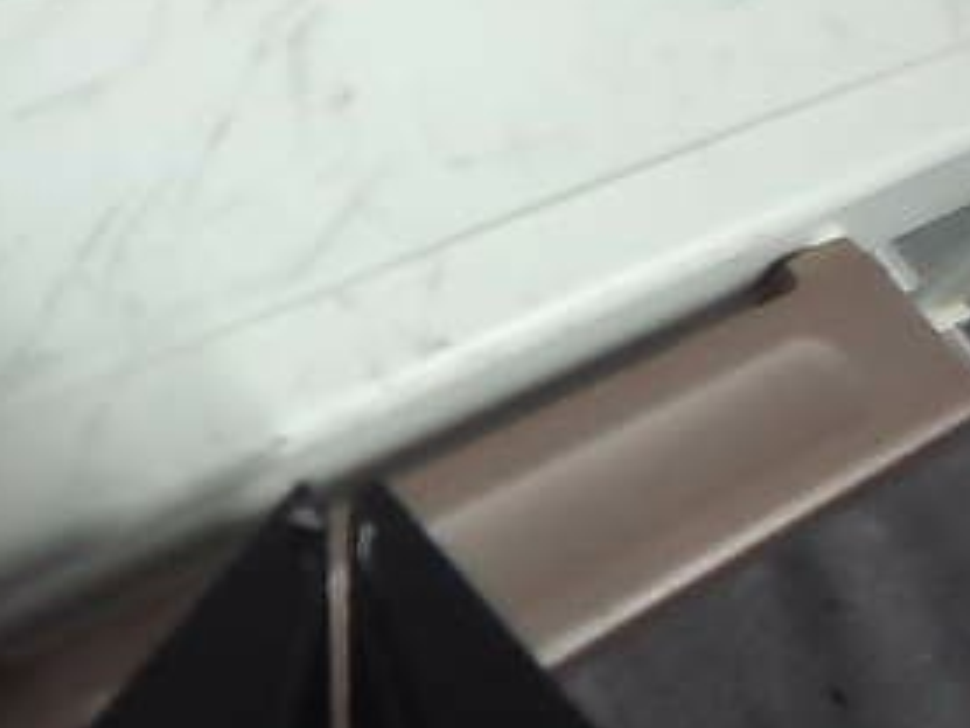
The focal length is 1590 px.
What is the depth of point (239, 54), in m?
0.17
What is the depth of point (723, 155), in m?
0.18
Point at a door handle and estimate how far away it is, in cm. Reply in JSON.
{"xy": [702, 446], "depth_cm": 17.4}
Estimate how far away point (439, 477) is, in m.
0.16
